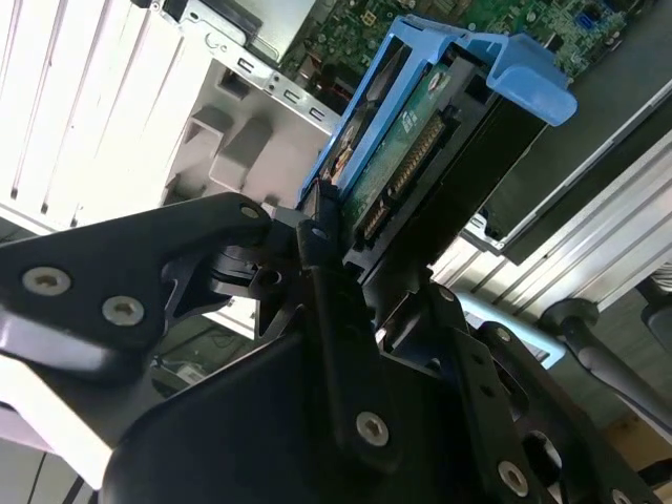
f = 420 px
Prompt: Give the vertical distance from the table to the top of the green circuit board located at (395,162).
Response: 37.6 cm.

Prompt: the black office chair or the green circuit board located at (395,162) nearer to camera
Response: The green circuit board.

